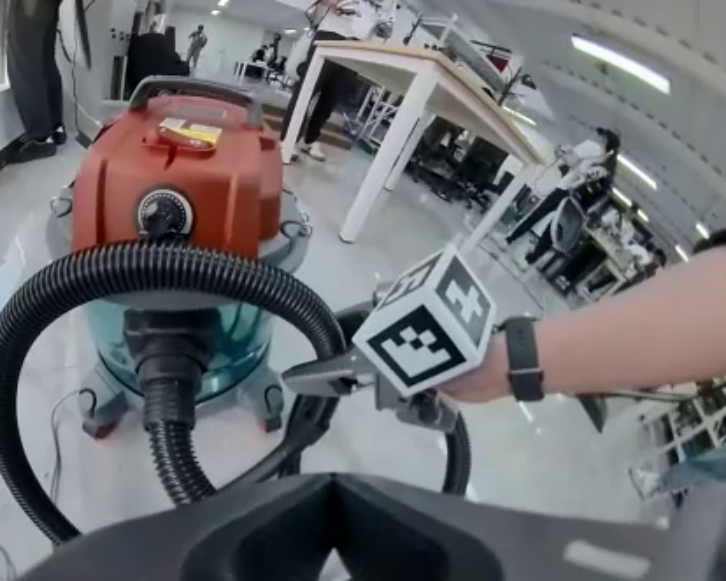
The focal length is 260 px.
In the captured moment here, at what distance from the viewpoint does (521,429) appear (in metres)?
0.779

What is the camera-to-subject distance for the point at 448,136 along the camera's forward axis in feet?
9.301

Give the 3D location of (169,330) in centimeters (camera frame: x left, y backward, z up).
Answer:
(17.3, -19.9, -3.1)

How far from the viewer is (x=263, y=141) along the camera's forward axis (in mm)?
259

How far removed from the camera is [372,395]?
592 mm

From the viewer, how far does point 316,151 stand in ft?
6.382

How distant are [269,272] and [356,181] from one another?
1.861 meters

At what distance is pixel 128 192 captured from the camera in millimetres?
145

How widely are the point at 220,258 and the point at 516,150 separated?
1.436 meters

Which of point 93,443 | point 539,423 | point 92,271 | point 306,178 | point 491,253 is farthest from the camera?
point 491,253

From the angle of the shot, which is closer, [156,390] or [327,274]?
[156,390]

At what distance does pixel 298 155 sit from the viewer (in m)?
1.854

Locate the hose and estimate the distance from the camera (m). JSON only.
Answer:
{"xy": [160, 271], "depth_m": 0.154}

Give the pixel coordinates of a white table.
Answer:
[407,88]

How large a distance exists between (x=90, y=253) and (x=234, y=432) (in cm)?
38.5

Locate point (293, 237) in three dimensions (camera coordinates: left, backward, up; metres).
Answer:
(0.075, -0.289, 0.060)

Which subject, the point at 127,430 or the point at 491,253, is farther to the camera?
the point at 491,253

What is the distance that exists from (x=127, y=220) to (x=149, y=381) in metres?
0.141

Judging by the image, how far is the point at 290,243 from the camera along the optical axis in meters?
0.281
